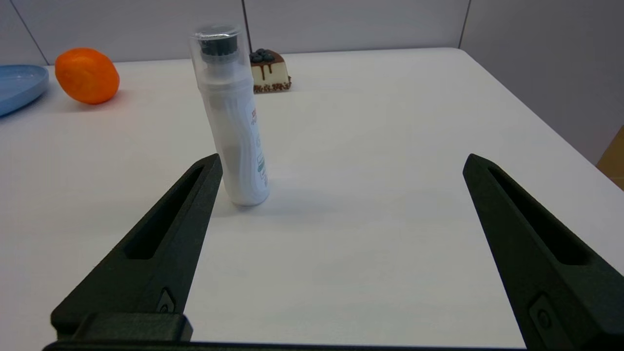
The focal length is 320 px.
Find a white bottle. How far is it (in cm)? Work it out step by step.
Position in the image: (234, 116)
Edge pixels: (208, 121), (255, 110)
Apparent span = sqrt((255 - 208)^2 + (121 - 110)^2) = 48 px
Physical span: about 3.8 cm
Distance = focal length * physical span / apparent span = 320 * 3.8 / 48 = 25.3 cm
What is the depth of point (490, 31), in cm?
57.5
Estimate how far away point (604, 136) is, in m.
0.690
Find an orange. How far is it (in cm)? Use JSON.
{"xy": [87, 75], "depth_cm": 44.7}
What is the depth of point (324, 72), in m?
0.544
